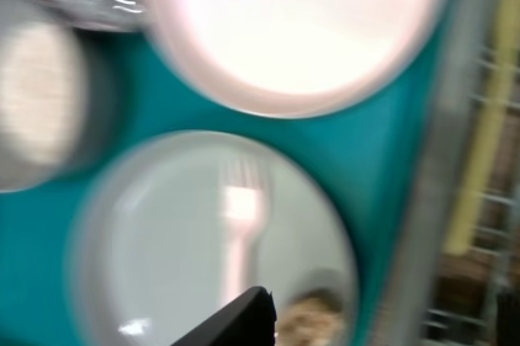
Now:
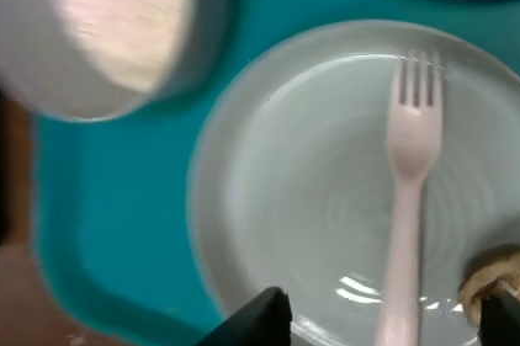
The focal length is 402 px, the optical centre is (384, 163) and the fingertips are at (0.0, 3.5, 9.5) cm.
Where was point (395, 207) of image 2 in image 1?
[234, 263]
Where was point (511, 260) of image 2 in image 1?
[304, 304]
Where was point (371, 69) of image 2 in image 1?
[214, 163]
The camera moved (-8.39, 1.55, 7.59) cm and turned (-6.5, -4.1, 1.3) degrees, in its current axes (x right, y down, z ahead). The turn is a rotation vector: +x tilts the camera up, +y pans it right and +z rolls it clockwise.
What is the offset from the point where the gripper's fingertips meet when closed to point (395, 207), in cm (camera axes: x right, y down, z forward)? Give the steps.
Match in image 1: (234, 263)
Lens distortion: small
Corrected for the turn = (234, 263) rotated by (6.5, 4.1, -1.3) degrees = (270, 217)
Parallax in x = 270 - 395 = -125 px
Pixels from centre = 270 - 384 = -114 px
Depth = (focal length · move right - pixels from centre · move ahead) / parallax = (402 · (-8.39) - (-114) · 7.59) / (-125) = (-3372.78 - (-865.26)) / (-125) = -2507.52 / (-125) = 20.1 cm
Right of the camera = (x - centre x) · depth / focal length = (395 - 384) · 20.1 / 402 = 0.6 cm
Down from the camera = (y - centre y) · depth / focal length = (207 - 163) · 20.1 / 402 = 2.2 cm
From the fingertips = (right, down, depth) - fingertips = (0.6, 2.2, 20.1) - (0.0, 3.5, 9.5) = (0.6, -1.3, 10.6) cm
Between the fingers? no
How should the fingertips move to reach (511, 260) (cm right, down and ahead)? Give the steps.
Match in image 1: (304, 304)
Lens distortion: small
Corrected for the turn = (304, 304) rotated by (6.5, 4.1, -1.3) degrees = (338, 255)
Parallax in x = 338 - 511 = -173 px
Pixels from centre = 338 - 384 = -46 px
Depth = (focal length · move right - pixels from centre · move ahead) / parallax = (402 · (-8.39) - (-46) · 7.59) / (-173) = (-3372.78 - (-349.14)) / (-173) = -3023.64 / (-173) = 17.5 cm
Right of the camera = (x - centre x) · depth / focal length = (511 - 384) · 17.5 / 402 = 5.5 cm
Down from the camera = (y - centre y) · depth / focal length = (260 - 163) · 17.5 / 402 = 4.2 cm
From the fingertips = (right, down, depth) - fingertips = (5.5, 4.2, 17.5) - (0.0, 3.5, 9.5) = (5.5, 0.7, 8.0) cm
Between the fingers? no
